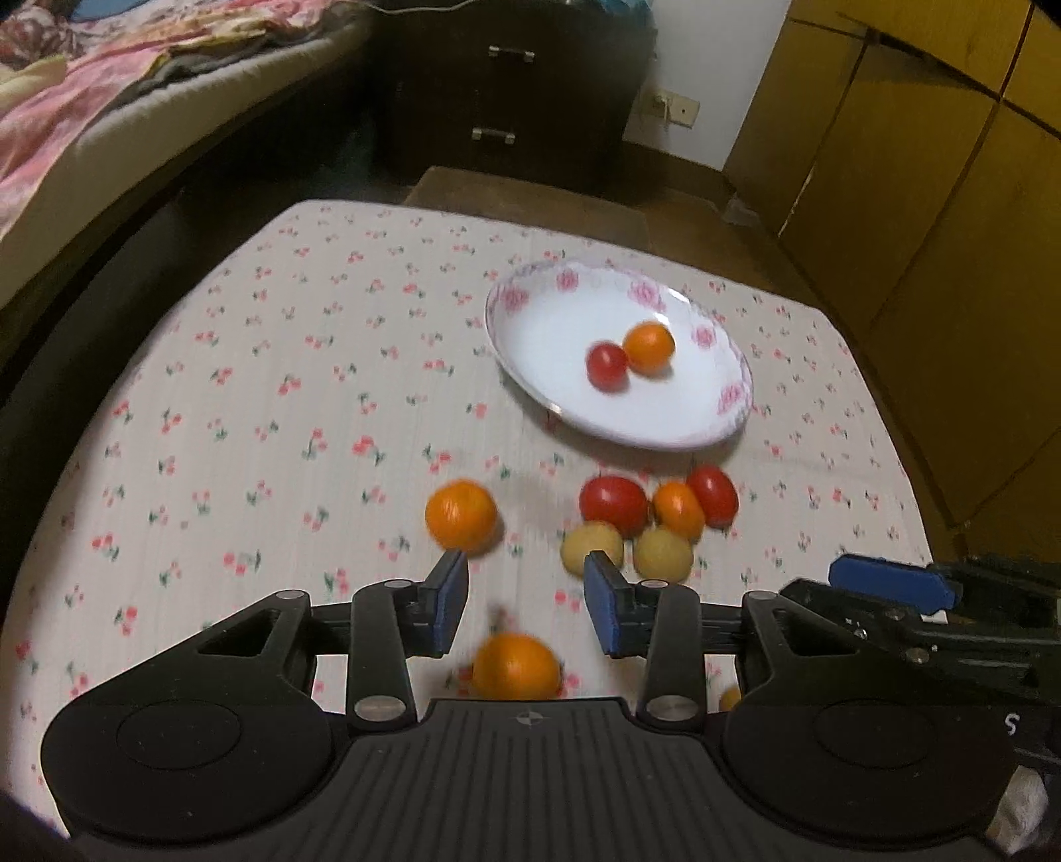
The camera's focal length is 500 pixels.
The estimated width of the red tomato is 2.7cm.
For the cherry-print cloth versus the small orange, closer to the camera is the cherry-print cloth.
Between the white floral plate and the orange fruit, the one that lies farther from the camera is the white floral plate.
